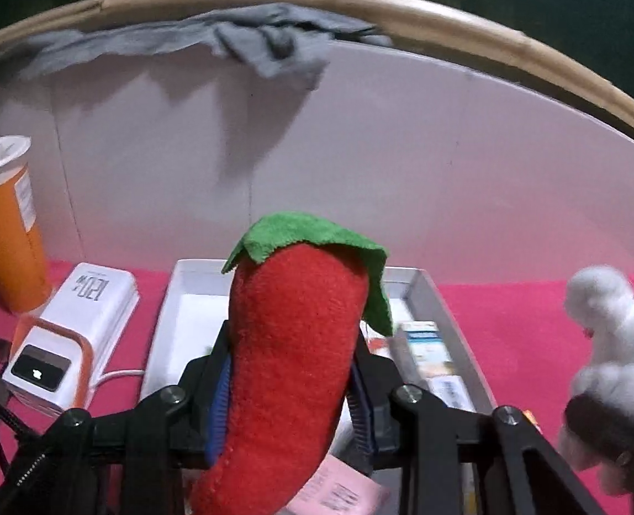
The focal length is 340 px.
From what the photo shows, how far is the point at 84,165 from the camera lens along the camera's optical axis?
267mm

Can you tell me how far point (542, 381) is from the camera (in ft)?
0.946

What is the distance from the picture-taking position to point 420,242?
363mm

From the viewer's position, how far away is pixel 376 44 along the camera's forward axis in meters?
0.253

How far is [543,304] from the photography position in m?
0.390

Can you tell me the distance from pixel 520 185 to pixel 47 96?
505mm

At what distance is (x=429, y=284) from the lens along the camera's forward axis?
0.335m

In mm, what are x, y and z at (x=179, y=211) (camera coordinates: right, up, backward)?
(-133, 44, -310)

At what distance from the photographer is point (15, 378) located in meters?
0.164

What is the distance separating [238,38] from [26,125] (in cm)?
23.3

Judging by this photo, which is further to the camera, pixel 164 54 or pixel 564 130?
pixel 564 130

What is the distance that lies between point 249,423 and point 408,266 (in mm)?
326

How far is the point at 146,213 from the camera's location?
306 millimetres

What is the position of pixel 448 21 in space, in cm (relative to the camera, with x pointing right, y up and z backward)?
(13.2, 22.2, -25.1)

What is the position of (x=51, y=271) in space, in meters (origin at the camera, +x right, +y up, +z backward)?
(-0.307, -0.021, -0.308)

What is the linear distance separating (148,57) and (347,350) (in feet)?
0.900

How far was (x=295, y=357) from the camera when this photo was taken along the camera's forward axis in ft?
0.278

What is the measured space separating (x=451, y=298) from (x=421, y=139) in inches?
7.50

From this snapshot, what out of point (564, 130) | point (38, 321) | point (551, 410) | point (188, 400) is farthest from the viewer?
point (564, 130)

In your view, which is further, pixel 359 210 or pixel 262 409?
pixel 359 210

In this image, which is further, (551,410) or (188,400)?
(551,410)

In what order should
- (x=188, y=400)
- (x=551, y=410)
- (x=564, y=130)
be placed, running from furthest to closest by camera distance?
(x=564, y=130) → (x=551, y=410) → (x=188, y=400)

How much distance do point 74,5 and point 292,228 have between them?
0.325m
